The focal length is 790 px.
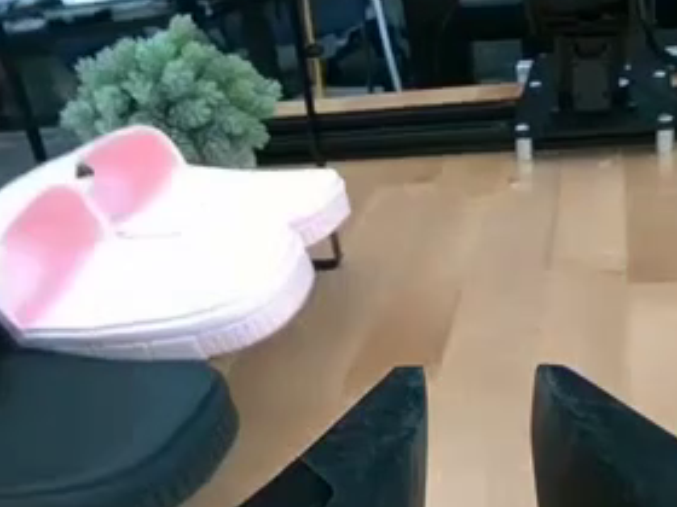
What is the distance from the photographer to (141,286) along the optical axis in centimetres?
39.9

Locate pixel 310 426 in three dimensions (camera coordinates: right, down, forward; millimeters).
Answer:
(-13, 84, 382)

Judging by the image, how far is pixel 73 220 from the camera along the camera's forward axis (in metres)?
0.435

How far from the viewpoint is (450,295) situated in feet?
1.500

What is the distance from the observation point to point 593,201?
1.729 ft

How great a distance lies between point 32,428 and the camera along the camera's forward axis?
30.3cm

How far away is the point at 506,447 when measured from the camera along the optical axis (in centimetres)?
33.9

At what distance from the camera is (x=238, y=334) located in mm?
363

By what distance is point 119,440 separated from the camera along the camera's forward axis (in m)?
0.281

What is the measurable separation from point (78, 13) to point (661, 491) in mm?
2165

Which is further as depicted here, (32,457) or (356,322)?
(356,322)

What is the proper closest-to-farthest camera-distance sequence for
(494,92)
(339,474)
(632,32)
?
1. (339,474)
2. (632,32)
3. (494,92)

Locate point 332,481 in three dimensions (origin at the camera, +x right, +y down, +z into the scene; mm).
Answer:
(0, 21, 71)

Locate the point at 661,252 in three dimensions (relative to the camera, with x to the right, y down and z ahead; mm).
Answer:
(194, -1, 453)

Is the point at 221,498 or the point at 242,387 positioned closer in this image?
the point at 221,498

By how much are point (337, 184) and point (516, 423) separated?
6.97 inches

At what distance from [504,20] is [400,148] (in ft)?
1.107

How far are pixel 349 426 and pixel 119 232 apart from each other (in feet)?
1.299

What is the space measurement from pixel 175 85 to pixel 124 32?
5.152ft

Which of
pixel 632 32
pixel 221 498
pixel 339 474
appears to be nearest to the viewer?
pixel 339 474

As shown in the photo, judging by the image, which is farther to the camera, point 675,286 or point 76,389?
point 675,286

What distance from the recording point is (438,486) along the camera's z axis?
12.91 inches

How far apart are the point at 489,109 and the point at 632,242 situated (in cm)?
24.0
